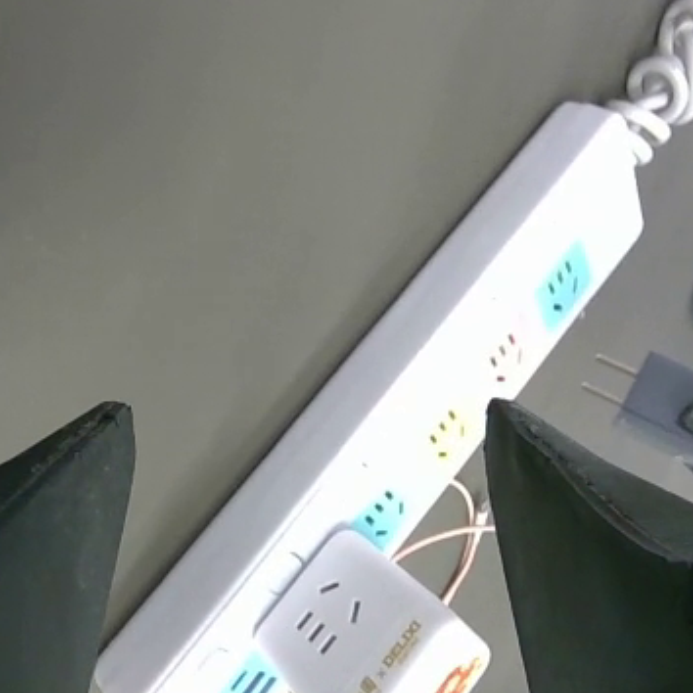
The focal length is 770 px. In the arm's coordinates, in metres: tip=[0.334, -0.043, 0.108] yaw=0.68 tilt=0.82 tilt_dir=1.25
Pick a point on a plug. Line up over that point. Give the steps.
Plug: pixel (380, 662)
Going straight down, the gripper lands at: (86, 281)
Error right in the image ≈ 0.046 m
Error up in the image ≈ -0.123 m
Image right, in the arm's axes = (cos(yaw), sin(yaw)) = (cos(0.68), sin(0.68)) = (0.778, 0.629)
Image up, in the arm's axes = (-sin(yaw), cos(yaw)) = (-0.629, 0.778)
Move = error right × image right + error up × image up = 0.046 × (0.778, 0.629) + (-0.123) × (-0.629, 0.778) = (0.113, -0.067) m
Target = tip + move = (0.334, -0.043) + (0.113, -0.067) = (0.447, -0.110) m
Length of the move = √(0.113² + (-0.067)²) = 0.131 m
Lined up before moving (within 0.02 m)? 0.131 ≥ 0.02, so no
